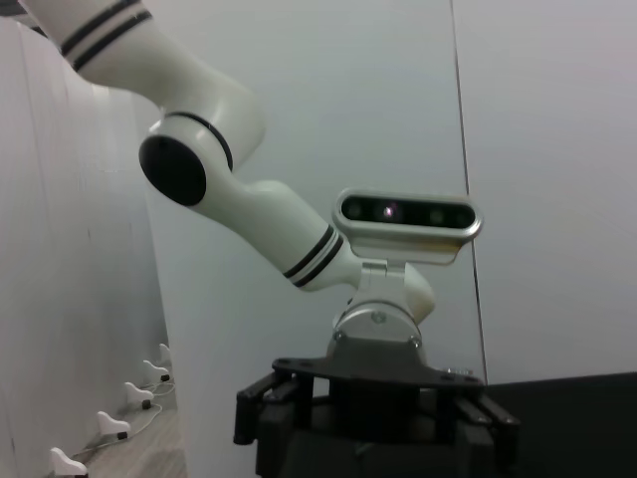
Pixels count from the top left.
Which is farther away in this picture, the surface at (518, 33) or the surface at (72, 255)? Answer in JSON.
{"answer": "surface at (72, 255)"}
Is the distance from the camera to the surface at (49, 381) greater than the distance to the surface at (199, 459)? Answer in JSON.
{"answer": true}
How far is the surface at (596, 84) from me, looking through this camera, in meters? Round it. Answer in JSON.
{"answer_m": 0.74}
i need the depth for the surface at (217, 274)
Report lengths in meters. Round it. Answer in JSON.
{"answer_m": 0.80}
